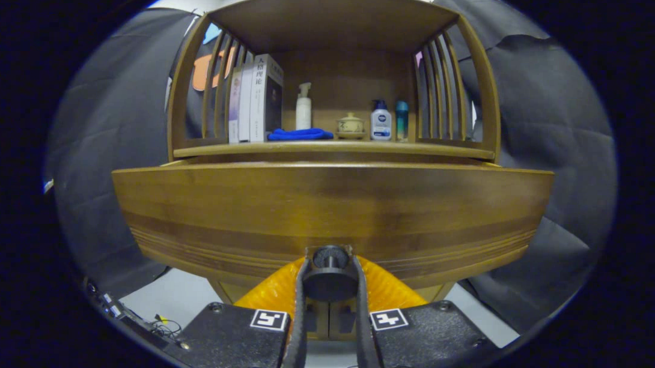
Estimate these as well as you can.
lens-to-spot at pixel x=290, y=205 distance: 13.9 cm
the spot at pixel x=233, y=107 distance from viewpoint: 42.0 cm
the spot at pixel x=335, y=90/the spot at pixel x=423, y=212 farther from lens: The spot at pixel x=335, y=90
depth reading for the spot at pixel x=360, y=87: 58.9 cm
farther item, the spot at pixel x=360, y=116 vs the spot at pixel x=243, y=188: The spot at pixel x=360, y=116
